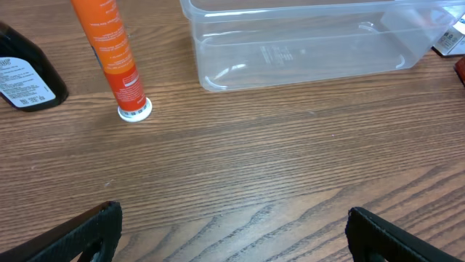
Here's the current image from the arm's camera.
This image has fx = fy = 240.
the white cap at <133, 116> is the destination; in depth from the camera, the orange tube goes farther
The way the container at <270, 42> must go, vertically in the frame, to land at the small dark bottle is down.
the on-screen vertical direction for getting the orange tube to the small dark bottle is down
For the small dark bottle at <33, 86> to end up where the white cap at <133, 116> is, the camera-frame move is 9.1 centimeters right, 2.8 centimeters down and 1.4 centimeters forward.
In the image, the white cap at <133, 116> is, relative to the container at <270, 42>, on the left.
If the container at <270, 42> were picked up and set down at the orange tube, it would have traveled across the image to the left.
